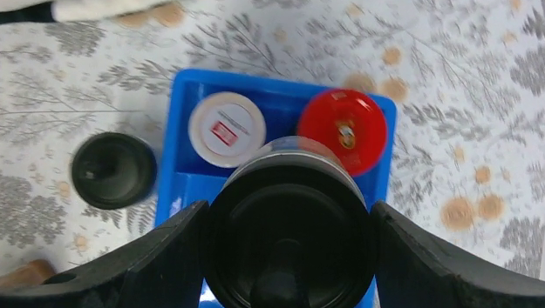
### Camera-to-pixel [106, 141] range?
29.6 centimetres.

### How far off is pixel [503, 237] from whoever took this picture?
42.3 centimetres.

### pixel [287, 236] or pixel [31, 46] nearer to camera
Pixel [287, 236].

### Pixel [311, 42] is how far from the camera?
41.7 centimetres.

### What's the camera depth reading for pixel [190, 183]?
40.1 centimetres.

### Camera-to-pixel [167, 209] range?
32.4 centimetres.

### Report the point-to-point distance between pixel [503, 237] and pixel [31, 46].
56.0 centimetres.

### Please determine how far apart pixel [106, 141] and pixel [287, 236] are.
22.2 centimetres.

